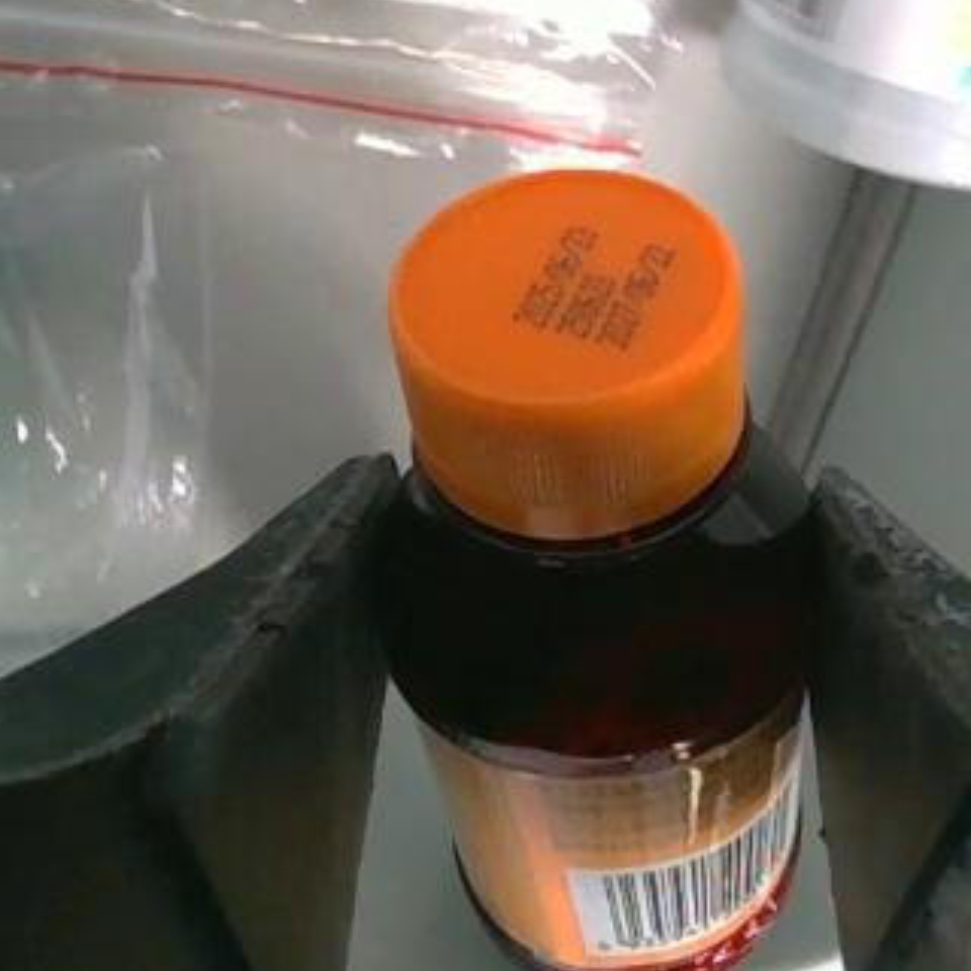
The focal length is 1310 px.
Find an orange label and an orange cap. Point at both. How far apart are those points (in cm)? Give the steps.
Orange label: pixel (620, 863), depth ≈ 13.1 cm
Orange cap: pixel (565, 280), depth ≈ 10.3 cm
Offset in the image plane ≈ 5.8 cm
Depth offset = 13.1 - 10.3 = 2.8 cm
Total distance = √(offset in the image plane² + depth offset²) = √(5.8² + 2.8²) = 6.4 cm
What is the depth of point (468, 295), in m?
0.103
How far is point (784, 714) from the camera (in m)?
0.125
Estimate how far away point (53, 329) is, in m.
0.150
